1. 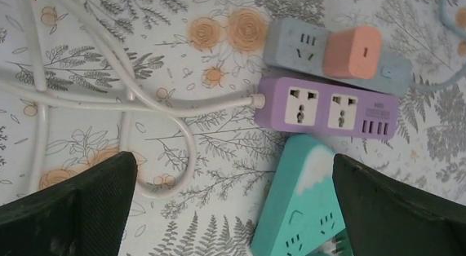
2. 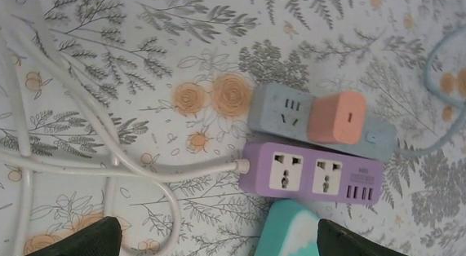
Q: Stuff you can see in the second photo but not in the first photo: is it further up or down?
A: up
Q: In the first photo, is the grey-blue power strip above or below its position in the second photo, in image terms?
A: above
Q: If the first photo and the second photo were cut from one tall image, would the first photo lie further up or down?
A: down
